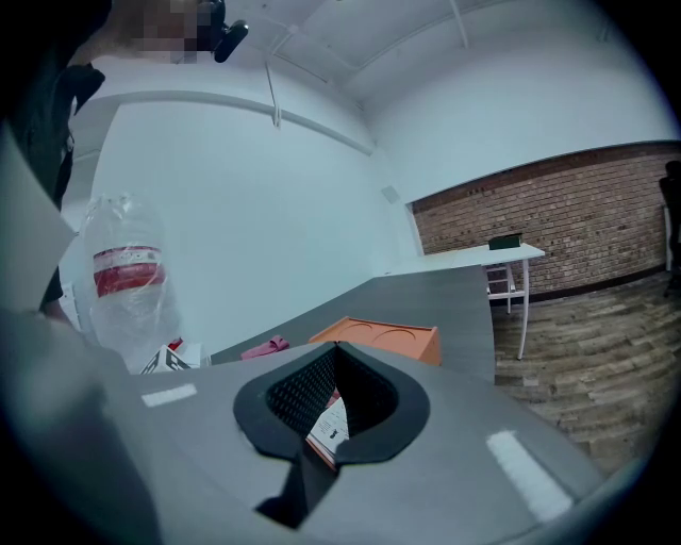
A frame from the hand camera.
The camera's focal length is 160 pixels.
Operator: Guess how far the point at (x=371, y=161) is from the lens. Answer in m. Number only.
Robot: 1.67
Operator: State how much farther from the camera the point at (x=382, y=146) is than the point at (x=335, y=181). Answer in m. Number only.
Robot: 0.51
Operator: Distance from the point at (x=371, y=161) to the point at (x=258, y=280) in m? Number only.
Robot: 1.81
